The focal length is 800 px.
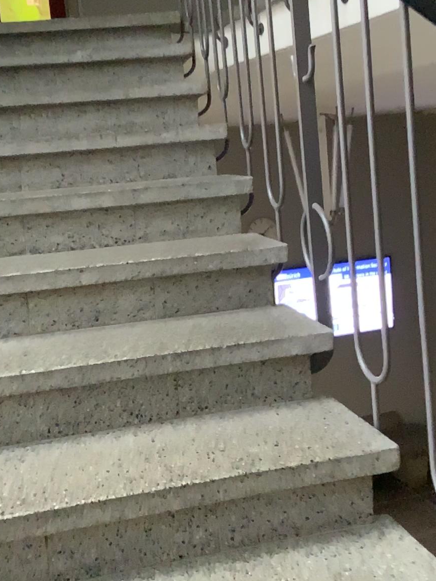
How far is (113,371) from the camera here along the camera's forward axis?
167cm

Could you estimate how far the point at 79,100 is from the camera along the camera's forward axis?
276 centimetres

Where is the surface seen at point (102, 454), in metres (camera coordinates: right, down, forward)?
(-0.23, 0.32, 1.58)

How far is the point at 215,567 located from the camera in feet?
4.69

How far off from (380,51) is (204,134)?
0.65 metres

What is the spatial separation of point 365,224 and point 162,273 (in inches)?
20.6

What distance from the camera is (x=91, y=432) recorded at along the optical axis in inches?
66.3

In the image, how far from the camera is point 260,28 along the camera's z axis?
6.62 feet

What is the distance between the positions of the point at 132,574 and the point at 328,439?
17.5 inches

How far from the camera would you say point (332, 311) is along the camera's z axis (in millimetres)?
1753

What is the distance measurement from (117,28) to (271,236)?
145cm

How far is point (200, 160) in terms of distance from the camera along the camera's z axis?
2499mm

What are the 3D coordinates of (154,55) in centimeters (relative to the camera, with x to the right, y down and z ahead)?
(-23, -88, 298)

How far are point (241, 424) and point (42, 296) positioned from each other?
2.03 feet

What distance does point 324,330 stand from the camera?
71.2 inches

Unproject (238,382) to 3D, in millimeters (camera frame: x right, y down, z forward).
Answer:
(44, 202, 1769)

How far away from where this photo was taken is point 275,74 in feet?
6.76
